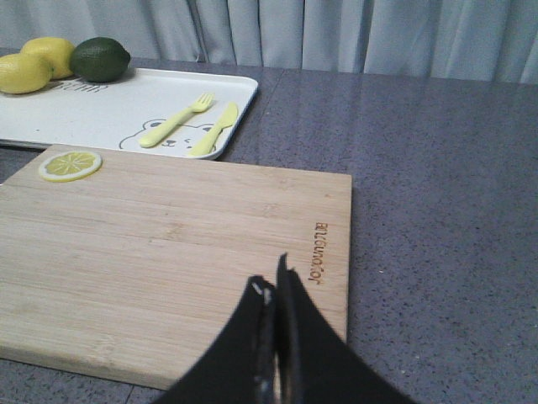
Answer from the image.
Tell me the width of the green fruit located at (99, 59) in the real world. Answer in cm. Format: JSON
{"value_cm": 9}
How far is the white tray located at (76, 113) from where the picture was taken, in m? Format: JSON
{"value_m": 0.56}
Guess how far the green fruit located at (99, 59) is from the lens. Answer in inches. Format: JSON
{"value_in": 24}
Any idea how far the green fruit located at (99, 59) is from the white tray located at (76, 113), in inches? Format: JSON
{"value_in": 4}
